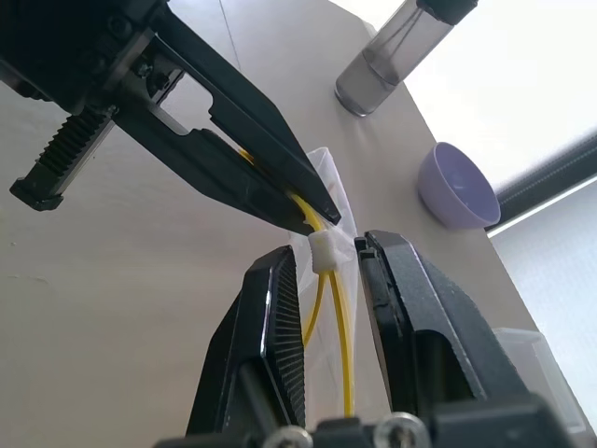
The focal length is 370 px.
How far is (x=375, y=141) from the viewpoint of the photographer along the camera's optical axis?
525 millimetres

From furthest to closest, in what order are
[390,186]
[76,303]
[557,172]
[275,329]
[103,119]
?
[557,172], [390,186], [76,303], [103,119], [275,329]

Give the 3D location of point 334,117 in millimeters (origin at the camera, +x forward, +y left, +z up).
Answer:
(480, -53, 140)

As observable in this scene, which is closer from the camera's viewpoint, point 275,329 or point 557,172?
point 275,329

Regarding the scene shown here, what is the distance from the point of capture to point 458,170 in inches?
22.03

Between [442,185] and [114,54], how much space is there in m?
0.451

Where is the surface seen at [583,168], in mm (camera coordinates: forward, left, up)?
(664, -527, 103)

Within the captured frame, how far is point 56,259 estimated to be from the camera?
0.195m

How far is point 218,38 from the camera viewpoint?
15.36 inches

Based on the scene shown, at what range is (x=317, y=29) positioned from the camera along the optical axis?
0.583 meters

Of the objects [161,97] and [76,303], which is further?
[76,303]

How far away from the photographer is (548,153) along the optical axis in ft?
2.472

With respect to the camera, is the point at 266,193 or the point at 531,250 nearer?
the point at 266,193

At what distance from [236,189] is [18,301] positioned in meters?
0.136

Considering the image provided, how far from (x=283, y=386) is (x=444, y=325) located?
0.030 meters

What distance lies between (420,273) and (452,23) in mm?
487

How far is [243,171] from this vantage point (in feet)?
0.389

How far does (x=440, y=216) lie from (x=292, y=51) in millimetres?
296

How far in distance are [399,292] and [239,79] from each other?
0.082 meters

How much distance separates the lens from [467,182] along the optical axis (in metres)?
0.556

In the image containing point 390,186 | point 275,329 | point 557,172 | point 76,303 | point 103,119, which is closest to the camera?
point 275,329

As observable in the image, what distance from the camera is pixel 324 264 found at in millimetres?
111

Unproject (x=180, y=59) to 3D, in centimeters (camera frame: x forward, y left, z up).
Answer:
(11.0, 3.4, 5.0)
